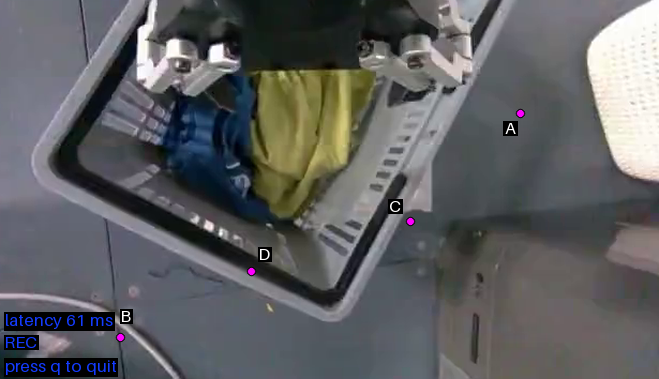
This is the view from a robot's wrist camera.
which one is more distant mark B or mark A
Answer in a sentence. From the camera's viewpoint, the farther of mark B and mark A is mark A.
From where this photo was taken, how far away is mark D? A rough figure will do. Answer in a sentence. Along the camera's viewing axis, mark D is 14 inches out.
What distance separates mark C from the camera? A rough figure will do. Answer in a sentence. The depth of mark C is 27 inches.
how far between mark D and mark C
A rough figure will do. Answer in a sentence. The direct distance between mark D and mark C works out to 16 inches.
